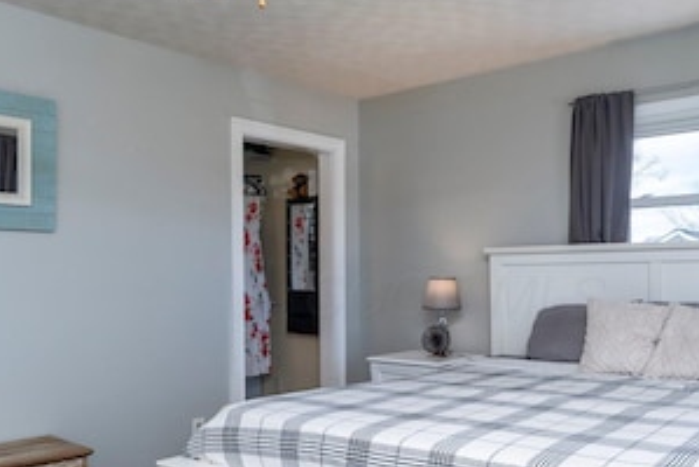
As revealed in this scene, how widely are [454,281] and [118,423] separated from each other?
208cm

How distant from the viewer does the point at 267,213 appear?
6.02 metres

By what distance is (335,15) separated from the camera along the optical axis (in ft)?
11.4

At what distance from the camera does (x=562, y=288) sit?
12.4ft

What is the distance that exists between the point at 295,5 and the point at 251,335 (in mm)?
2928

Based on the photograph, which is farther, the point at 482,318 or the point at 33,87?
the point at 482,318

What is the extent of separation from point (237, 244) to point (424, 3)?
6.05 feet

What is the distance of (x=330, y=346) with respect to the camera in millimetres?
4947

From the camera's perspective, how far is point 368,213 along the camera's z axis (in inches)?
200

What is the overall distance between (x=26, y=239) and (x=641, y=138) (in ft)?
10.4

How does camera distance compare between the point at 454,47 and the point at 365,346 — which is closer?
the point at 454,47

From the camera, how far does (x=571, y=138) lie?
3881 millimetres

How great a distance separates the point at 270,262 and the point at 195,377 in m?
1.98

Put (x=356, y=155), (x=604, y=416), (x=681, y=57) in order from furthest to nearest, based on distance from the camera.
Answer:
(x=356, y=155)
(x=681, y=57)
(x=604, y=416)

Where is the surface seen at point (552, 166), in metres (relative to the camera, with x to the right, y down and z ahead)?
(1.23, -0.39, 4.03)

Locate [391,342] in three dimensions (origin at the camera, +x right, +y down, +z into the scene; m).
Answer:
(0.32, 0.78, 4.85)

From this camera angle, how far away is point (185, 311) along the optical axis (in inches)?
162

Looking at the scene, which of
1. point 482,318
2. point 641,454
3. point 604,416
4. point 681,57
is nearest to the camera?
point 641,454

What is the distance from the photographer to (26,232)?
3.55 metres

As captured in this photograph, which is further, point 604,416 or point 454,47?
point 454,47

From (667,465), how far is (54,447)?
2.74 meters

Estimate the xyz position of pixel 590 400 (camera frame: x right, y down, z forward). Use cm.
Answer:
(87, 60, 232)

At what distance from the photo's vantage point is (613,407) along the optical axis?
217 centimetres
